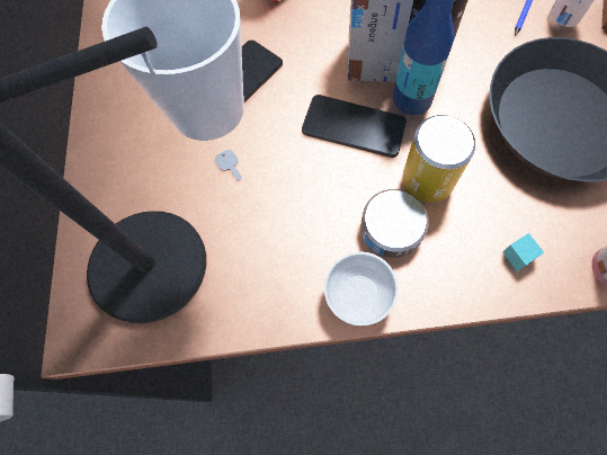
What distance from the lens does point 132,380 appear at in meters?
0.89

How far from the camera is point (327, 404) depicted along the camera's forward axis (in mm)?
1448

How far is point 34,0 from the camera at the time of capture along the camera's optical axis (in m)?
0.65

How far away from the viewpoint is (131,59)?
1.168ft

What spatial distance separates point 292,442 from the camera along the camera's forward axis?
55.99 inches

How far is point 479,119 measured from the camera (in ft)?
2.30

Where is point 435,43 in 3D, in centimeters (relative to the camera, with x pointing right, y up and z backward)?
(15.7, 21.9, -56.7)

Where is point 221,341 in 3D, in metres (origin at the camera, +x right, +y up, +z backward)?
(-0.095, -0.134, -0.613)

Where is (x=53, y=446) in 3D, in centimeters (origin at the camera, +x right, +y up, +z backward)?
(-65.7, -57.8, -145.4)

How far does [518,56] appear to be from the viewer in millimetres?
696

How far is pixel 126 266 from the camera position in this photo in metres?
0.64

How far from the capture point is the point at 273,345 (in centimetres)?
60.9
